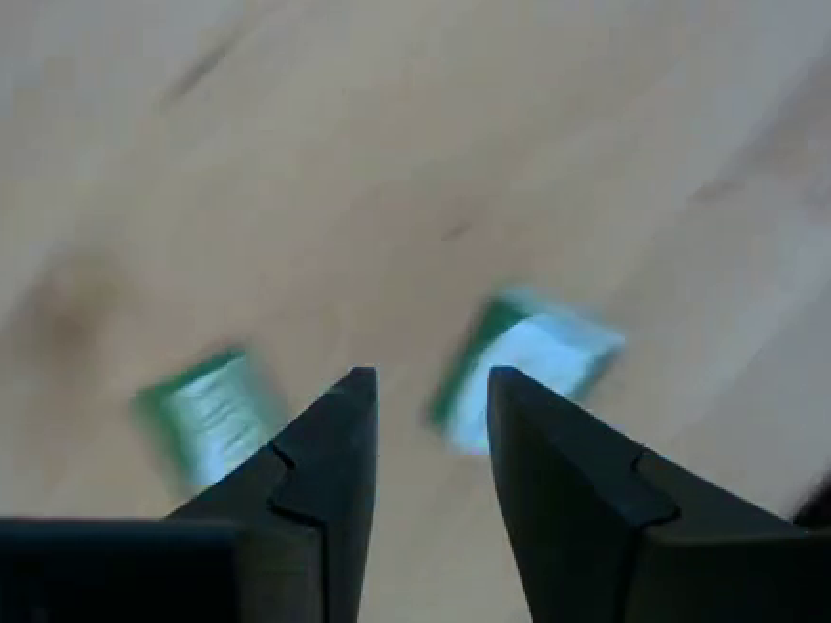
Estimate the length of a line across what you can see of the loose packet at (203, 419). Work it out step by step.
Real size ≈ 3.9 cm
Edge pixels: (164, 445), (263, 381)
Size in the image = √((263 − 164)² + (445 − 381)²) = 118 px
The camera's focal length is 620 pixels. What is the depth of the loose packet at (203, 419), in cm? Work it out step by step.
Depth = focal length × real size ÷ size in the image = 620 × 3.9 ÷ 118 = 20.5 cm
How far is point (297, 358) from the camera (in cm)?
19.6
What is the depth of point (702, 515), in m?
0.058
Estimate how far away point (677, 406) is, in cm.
19.7
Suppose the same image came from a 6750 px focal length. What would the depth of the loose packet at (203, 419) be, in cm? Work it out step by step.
Depth = focal length × real size ÷ size in the image = 6750 × 3.9 ÷ 118 = 223.1 cm
